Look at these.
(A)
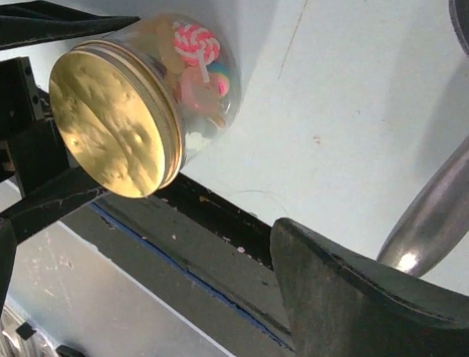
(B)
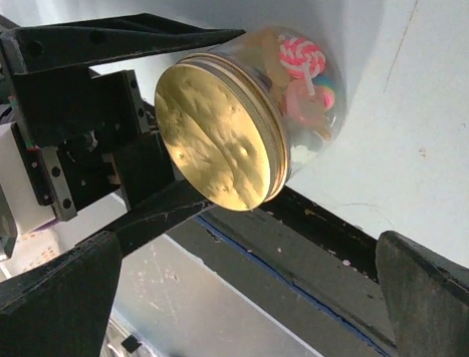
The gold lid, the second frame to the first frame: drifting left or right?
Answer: left
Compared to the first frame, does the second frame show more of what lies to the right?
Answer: no
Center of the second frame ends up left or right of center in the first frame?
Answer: left
